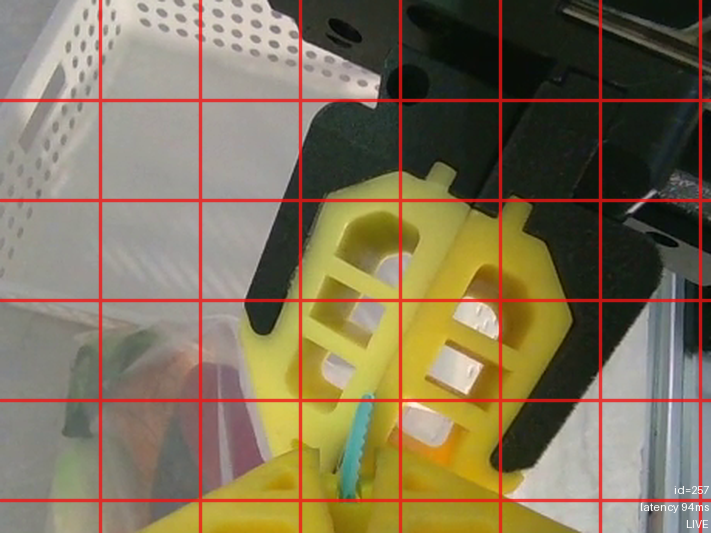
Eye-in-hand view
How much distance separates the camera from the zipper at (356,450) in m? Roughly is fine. approximately 0.09 metres
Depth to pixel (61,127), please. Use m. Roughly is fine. approximately 0.41 metres
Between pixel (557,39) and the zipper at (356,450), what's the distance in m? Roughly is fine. approximately 0.06 metres
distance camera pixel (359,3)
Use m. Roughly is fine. approximately 0.09 metres
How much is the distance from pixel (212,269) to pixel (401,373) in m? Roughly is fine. approximately 0.35 metres
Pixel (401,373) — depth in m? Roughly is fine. approximately 0.09 metres
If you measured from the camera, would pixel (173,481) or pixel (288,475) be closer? pixel (288,475)
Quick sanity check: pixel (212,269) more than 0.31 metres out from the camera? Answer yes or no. yes
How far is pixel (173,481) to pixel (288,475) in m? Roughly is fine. approximately 0.33 metres
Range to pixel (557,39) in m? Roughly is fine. approximately 0.08 metres
